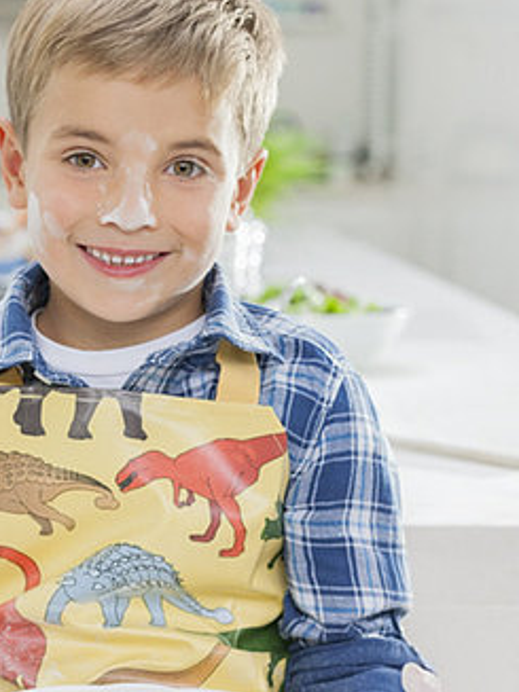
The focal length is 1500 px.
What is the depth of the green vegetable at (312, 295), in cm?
167.8
